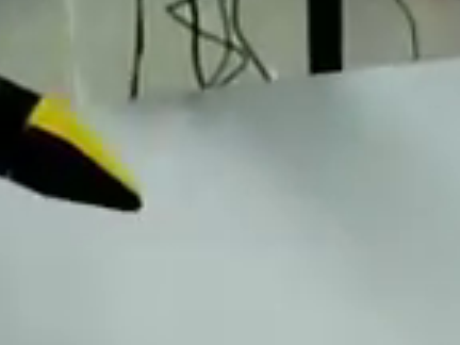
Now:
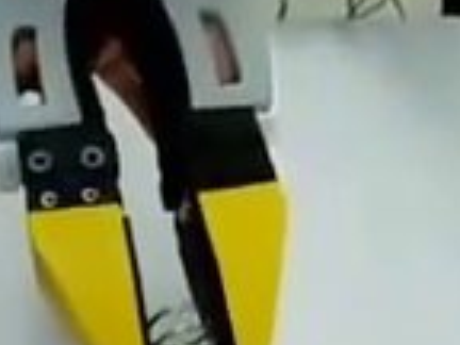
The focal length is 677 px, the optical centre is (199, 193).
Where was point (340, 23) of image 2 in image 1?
[200, 94]
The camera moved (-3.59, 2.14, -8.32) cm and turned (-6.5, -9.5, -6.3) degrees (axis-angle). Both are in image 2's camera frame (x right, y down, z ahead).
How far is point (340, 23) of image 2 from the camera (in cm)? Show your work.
Match in image 1: (200, 94)
Lens distortion: too large to triangulate
Estimated depth ≈ 59.4 cm
